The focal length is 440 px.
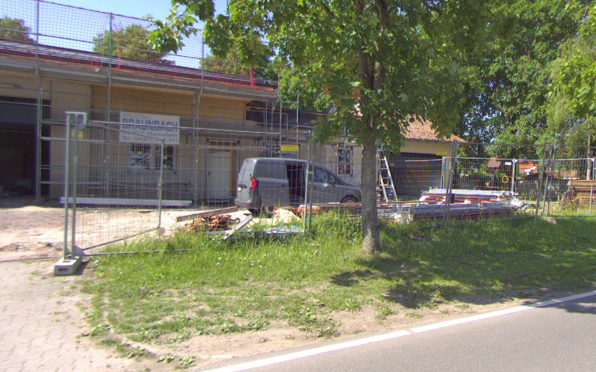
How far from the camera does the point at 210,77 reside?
58.0 feet

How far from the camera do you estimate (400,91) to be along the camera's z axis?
6.75m

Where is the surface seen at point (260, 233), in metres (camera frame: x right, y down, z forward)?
(-0.61, 0.76, 7.48)

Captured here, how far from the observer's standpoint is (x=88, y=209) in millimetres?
13963

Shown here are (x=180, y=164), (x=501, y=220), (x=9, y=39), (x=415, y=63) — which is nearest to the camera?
(x=415, y=63)

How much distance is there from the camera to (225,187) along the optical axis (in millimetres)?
20581

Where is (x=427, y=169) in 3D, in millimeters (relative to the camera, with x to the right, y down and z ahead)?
(8335, -1037, 27404)

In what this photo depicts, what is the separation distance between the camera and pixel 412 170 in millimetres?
28817

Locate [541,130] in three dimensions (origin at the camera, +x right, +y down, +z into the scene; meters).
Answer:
(15.29, -3.34, 25.83)

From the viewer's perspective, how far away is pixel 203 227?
7.91 metres

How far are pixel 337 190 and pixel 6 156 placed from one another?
73.6ft

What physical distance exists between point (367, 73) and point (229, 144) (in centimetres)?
1155

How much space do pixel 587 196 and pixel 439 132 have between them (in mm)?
6810

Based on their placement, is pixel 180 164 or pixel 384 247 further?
pixel 180 164

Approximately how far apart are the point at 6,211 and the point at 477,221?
11.4 m

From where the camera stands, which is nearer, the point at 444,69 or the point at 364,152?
the point at 444,69

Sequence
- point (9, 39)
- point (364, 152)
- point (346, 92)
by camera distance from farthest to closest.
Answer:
1. point (9, 39)
2. point (364, 152)
3. point (346, 92)

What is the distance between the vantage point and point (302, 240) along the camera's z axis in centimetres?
745

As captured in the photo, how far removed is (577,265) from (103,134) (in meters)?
17.3

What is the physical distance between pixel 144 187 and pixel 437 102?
588 inches

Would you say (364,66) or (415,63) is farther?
(364,66)

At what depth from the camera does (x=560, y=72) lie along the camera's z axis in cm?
1263

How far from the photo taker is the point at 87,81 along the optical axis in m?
17.6
